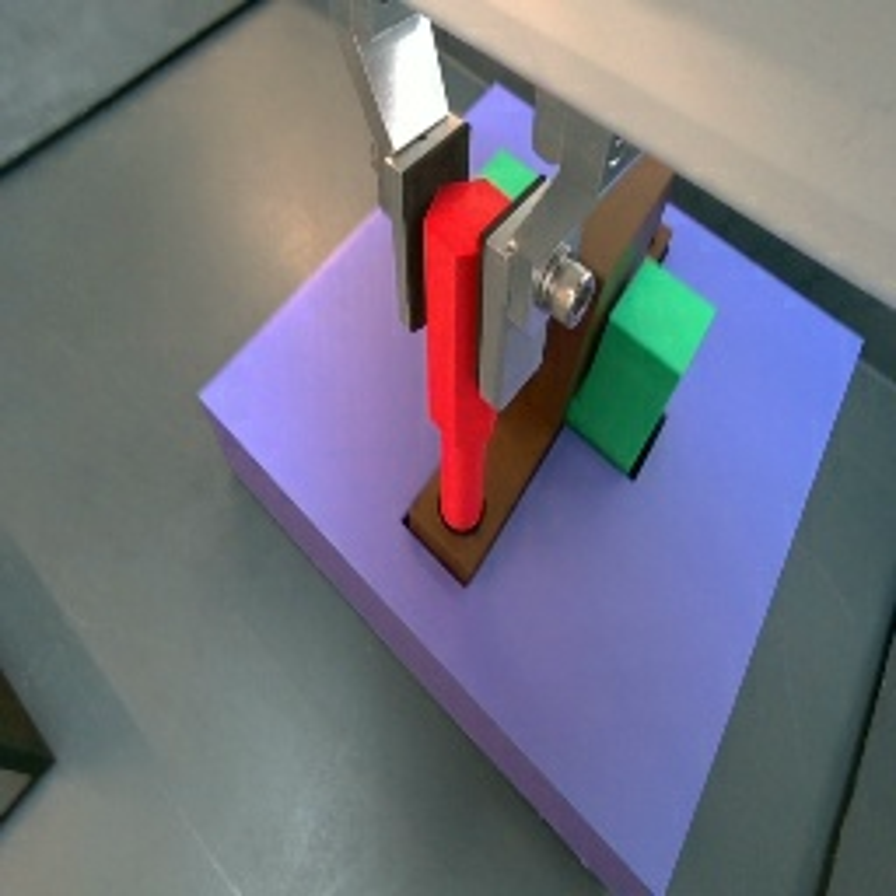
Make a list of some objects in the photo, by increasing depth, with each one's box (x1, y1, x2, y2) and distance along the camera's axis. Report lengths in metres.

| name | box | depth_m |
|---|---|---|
| brown block | [406, 158, 672, 584] | 0.180 |
| green block | [567, 259, 714, 472] | 0.199 |
| purple board | [203, 210, 858, 892] | 0.207 |
| green block | [480, 150, 539, 200] | 0.221 |

